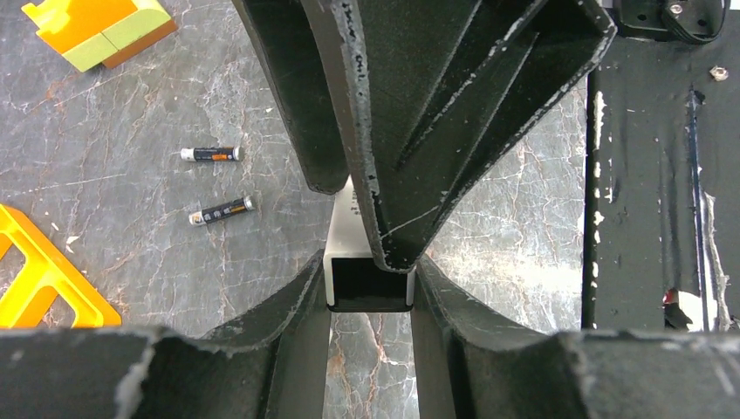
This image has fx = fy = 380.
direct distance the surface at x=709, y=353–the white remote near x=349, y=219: 0.108 m
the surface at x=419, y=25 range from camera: 0.073 m
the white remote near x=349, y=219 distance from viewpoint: 0.133 m
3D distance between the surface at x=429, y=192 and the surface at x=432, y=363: 0.042 m
